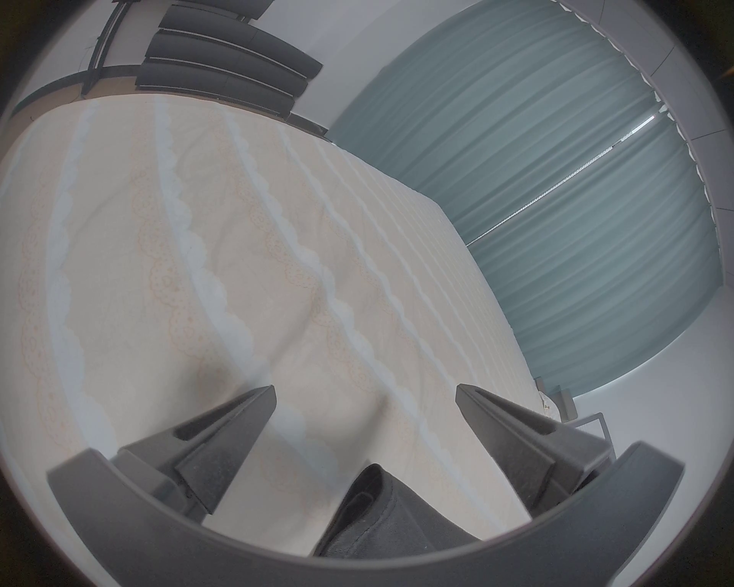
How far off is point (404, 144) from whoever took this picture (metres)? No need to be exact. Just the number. 1.28
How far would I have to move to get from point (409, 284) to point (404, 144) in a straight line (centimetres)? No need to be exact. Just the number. 154
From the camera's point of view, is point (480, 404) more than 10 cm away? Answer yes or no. no
